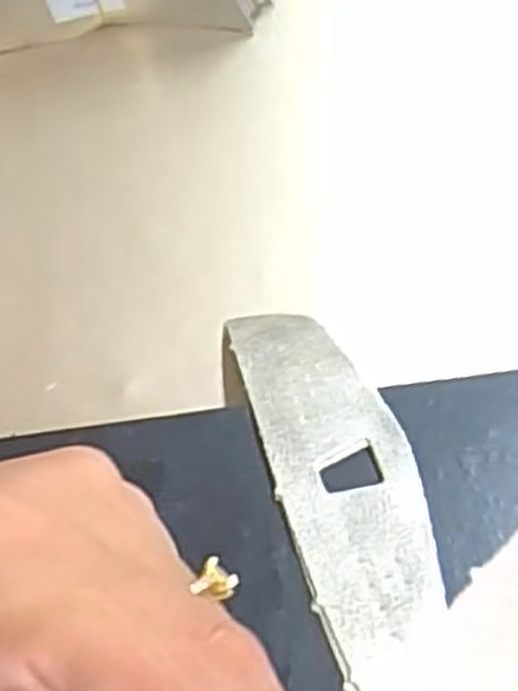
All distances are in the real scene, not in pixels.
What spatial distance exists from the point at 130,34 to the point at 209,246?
132mm

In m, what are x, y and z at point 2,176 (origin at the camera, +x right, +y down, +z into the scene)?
(-0.118, -0.078, 0.419)

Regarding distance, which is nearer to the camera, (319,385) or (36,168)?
(319,385)

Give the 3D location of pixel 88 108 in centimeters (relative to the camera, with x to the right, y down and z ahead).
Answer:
(-8.4, -11.6, 43.7)

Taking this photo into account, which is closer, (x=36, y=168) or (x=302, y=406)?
(x=302, y=406)

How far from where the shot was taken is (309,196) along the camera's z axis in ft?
1.37

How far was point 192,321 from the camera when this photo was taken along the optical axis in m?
0.40

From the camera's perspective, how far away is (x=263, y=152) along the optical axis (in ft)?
1.40

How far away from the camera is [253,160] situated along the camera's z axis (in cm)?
42.5

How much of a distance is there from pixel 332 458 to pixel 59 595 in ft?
0.69

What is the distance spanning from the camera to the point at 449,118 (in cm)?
43.9

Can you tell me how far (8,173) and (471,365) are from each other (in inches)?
8.91

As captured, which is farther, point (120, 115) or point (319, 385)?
point (120, 115)

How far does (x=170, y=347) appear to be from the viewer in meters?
0.39

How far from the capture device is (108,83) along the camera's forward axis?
444mm

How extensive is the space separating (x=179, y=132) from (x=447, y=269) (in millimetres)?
145

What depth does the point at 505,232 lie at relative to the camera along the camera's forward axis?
405mm

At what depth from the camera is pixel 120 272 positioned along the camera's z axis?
403 millimetres

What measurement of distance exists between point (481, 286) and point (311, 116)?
0.12 meters

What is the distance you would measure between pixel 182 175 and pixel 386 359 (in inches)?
5.31

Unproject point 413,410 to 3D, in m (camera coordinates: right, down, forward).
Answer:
(0.060, 0.025, 0.354)
